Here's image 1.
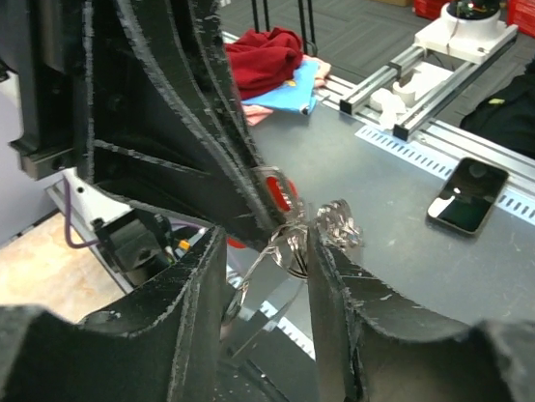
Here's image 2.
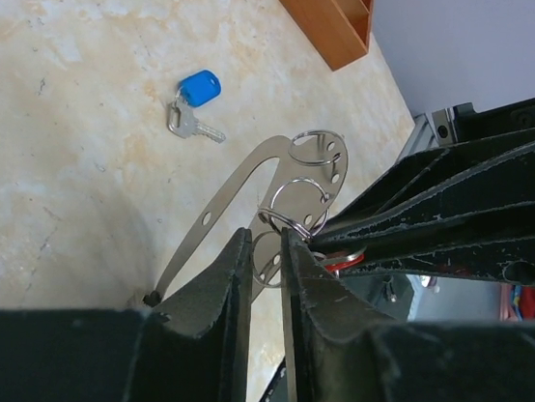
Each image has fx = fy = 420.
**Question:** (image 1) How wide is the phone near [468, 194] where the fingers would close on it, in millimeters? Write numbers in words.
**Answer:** seventy millimetres

